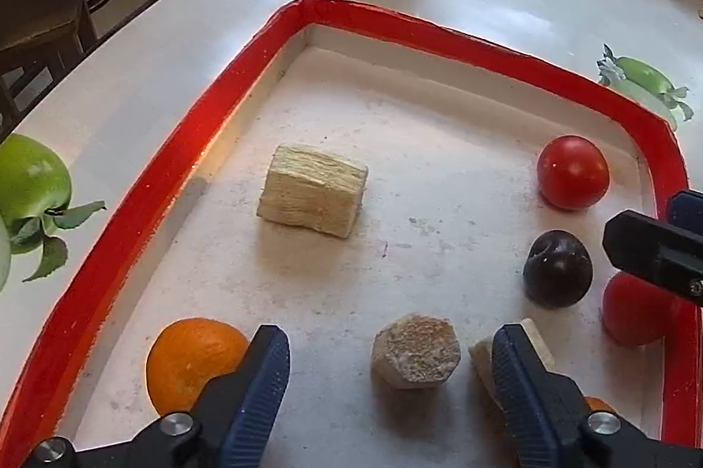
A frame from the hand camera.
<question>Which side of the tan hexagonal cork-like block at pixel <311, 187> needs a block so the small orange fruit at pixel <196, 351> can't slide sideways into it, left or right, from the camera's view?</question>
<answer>Left.</answer>
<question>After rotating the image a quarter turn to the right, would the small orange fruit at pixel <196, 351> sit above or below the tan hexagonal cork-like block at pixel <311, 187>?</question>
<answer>Above.</answer>
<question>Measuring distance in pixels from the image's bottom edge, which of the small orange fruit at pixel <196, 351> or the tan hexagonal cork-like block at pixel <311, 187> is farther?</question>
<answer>The tan hexagonal cork-like block.</answer>
